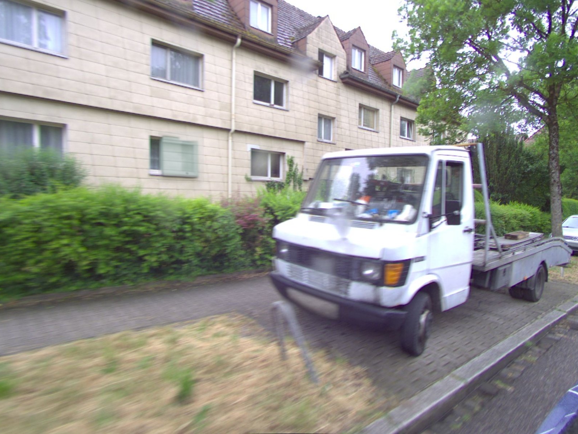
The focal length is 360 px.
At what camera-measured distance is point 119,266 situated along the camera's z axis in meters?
5.24

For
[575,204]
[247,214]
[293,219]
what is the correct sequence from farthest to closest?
[575,204] > [247,214] > [293,219]

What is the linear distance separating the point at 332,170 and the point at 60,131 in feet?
25.8

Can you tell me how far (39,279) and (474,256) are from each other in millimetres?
5315

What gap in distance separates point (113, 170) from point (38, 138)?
1.79 meters

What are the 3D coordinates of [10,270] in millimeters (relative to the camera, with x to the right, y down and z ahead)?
(-3395, 629, 4408)

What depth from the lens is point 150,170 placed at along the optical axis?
1069cm

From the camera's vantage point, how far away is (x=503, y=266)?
4.57 metres

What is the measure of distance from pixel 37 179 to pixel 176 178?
13.7 feet

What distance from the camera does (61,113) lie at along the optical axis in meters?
8.97

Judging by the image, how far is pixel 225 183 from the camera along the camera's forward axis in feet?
39.8

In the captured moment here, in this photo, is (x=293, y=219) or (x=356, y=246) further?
(x=293, y=219)

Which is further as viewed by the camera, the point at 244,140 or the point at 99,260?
the point at 244,140

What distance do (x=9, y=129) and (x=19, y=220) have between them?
583 cm

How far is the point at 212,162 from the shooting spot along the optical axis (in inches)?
464

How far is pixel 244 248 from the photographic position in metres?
6.93

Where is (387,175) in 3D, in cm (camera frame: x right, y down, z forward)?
(140, -57, 508)

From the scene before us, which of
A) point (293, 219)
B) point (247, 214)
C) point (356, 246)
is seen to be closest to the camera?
point (356, 246)

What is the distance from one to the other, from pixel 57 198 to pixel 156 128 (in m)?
6.08

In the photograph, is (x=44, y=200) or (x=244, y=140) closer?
(x=44, y=200)

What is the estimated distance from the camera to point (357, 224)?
3.80 metres

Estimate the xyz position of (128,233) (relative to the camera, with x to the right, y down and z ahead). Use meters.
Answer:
(-2.32, 0.23, 5.21)

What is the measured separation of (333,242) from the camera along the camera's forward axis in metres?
3.61
